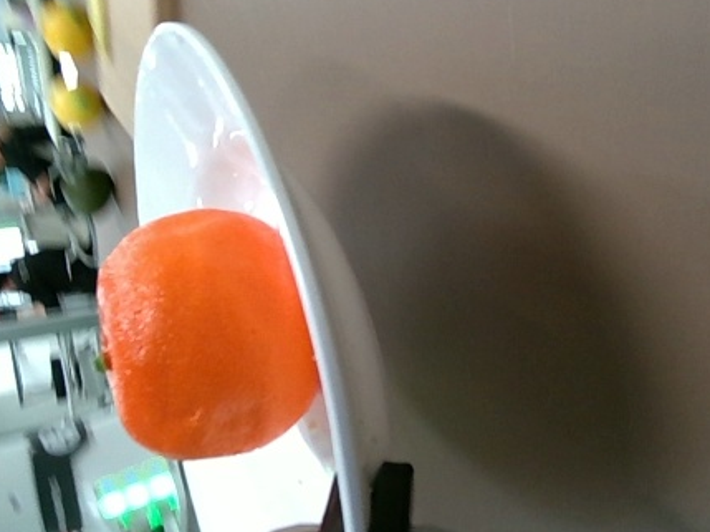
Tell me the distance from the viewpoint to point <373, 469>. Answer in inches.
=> 5.5 inches
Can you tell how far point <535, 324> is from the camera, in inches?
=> 6.9 inches
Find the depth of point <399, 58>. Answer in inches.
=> 8.7 inches
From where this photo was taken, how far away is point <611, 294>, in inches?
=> 5.9 inches
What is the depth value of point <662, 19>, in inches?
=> 5.0 inches
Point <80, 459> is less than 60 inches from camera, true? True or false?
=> true
